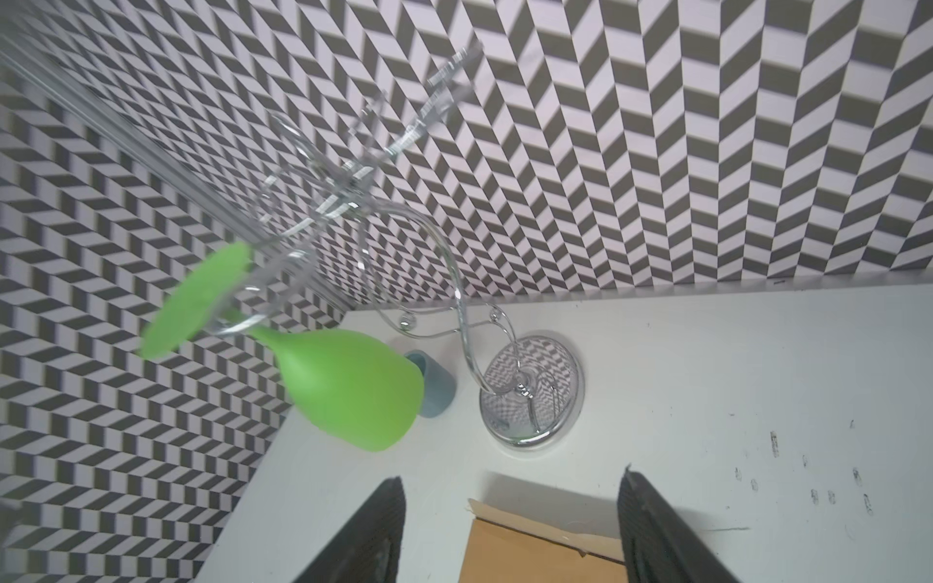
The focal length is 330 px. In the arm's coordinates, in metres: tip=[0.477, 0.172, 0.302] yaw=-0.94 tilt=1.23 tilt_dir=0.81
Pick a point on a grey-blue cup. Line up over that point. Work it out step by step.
Grey-blue cup: at (435, 397)
Where the gripper would land: (631, 572)
Error right in the picture ~ -0.209 m
Error up in the picture ~ 0.186 m
Picture right, in the arm's axes = (cos(yaw), sin(yaw)) = (cos(-0.94), sin(-0.94)) = (0.590, -0.808)
Picture up, in the arm's axes = (-sin(yaw), cos(yaw)) = (0.808, 0.590)
Move = error right * picture right + error up * picture up = -0.209 * (0.590, -0.808) + 0.186 * (0.808, 0.590) = (0.027, 0.279) m
New position = tip + move = (0.477, 0.172) + (0.027, 0.279) = (0.504, 0.451) m
Length of the move = sqrt(0.027**2 + 0.279**2) = 0.280 m
Lined up already (within 0.02 m)? 0.280 >= 0.02, so no
